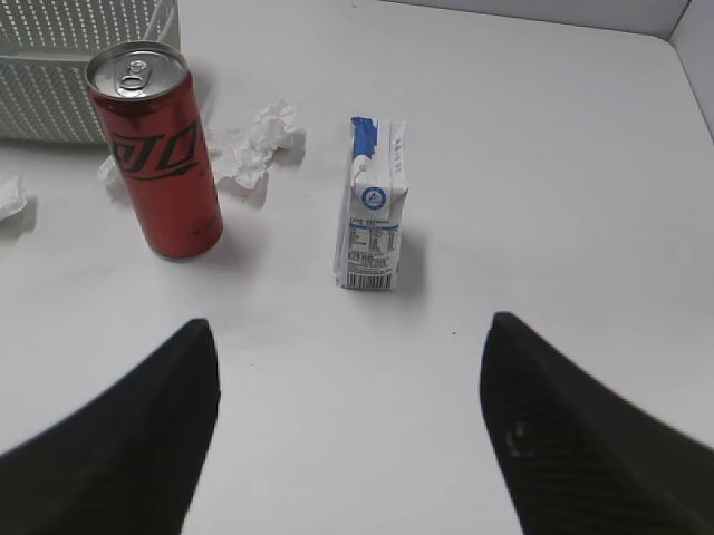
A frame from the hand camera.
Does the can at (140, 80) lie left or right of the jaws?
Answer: Left.
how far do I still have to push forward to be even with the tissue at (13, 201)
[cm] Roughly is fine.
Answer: 28 cm.
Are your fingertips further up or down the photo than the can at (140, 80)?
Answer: Down.
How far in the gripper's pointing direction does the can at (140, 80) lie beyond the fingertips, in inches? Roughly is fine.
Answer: 8 in.
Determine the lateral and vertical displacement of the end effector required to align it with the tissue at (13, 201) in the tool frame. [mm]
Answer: Left: 240 mm; down: 62 mm.
